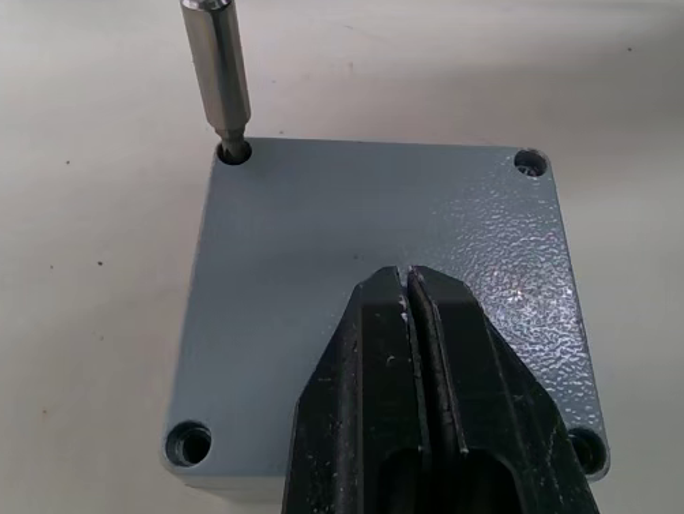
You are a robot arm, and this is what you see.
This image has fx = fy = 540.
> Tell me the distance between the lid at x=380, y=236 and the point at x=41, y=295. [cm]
roughly 11.4cm
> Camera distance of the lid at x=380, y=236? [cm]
roughly 10.7cm
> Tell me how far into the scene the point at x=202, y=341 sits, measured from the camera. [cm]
roughly 9.9cm
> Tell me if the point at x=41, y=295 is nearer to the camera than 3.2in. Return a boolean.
false
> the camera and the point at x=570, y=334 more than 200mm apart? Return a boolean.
false
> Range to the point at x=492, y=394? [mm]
roughly 63mm
